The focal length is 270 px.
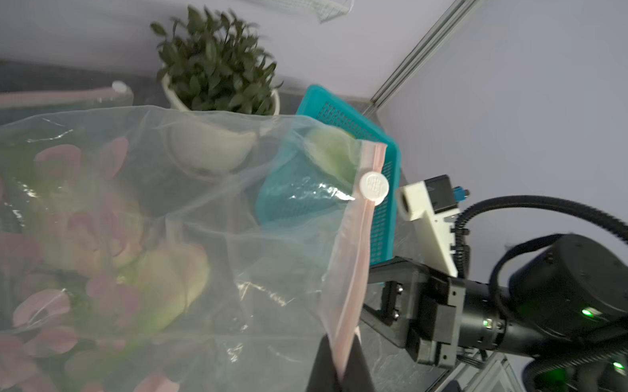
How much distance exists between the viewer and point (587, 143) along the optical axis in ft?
1.658

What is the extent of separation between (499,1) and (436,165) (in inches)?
15.16

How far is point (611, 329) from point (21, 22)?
0.731 m

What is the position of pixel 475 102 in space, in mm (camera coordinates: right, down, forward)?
(418, -225, 664)

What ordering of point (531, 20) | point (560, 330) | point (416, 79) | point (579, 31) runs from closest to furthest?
point (560, 330), point (579, 31), point (531, 20), point (416, 79)

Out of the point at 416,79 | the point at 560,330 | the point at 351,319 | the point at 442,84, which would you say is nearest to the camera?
the point at 351,319

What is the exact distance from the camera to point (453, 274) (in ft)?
0.666

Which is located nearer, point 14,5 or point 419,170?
point 14,5

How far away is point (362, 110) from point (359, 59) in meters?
0.160

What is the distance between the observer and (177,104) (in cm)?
37.0

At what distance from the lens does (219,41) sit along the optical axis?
1.227 feet

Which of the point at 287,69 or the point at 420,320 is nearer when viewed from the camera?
the point at 420,320

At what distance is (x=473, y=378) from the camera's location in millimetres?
604

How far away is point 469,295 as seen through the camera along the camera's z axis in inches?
8.04

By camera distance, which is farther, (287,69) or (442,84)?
(442,84)

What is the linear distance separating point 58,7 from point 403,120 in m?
0.776

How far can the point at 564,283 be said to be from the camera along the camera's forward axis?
0.494ft

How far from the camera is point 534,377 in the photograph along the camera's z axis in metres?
0.204

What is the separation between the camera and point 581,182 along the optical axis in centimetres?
51.7

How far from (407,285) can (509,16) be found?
0.704m

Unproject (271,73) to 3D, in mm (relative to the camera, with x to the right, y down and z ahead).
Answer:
(-61, -173, 411)

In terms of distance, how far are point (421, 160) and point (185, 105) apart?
65.4 centimetres

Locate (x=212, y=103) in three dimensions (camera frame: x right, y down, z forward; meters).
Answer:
(-0.137, -0.119, 0.381)
